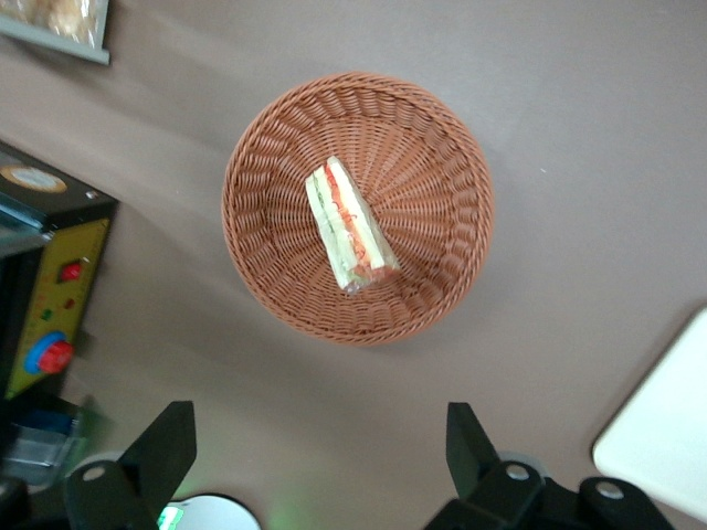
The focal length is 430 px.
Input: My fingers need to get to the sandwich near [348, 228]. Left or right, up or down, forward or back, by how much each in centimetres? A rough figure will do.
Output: 1 centimetre right, 5 centimetres up and 27 centimetres forward.
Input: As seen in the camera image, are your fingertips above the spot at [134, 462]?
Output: Yes.
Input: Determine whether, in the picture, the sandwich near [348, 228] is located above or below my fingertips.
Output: In the picture, the sandwich near [348, 228] is above the fingertips.
